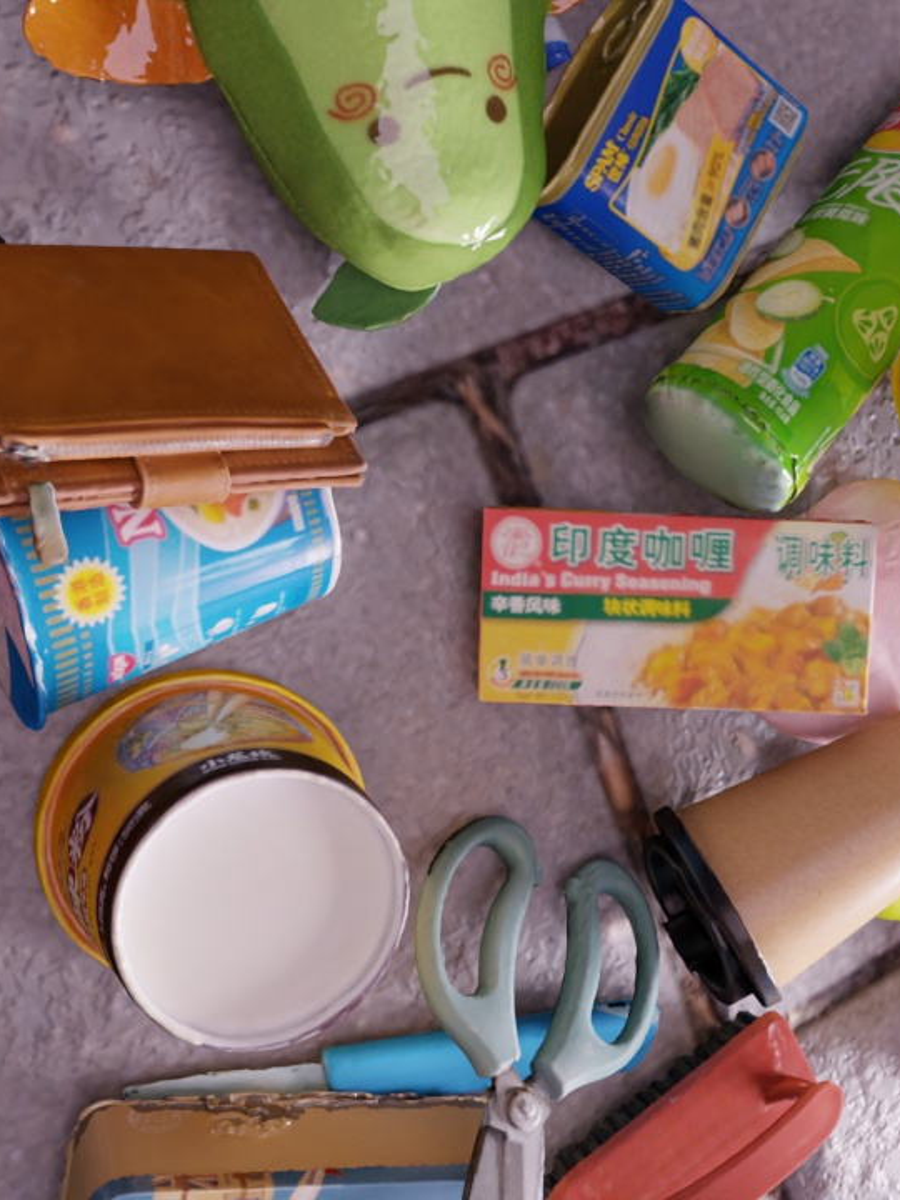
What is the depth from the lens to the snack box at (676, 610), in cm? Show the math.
Edge pixels: (480, 603), (872, 620)
Physical span across the line of sight ≈ 15.7 cm
Span in the image = √((872 − 480)² + (620 − 603)²) = 392 px
Focal length ≈ 1530 px
Depth = focal length × physical span ÷ span in the image = 1530 × 15.7 ÷ 392 = 61.3 cm
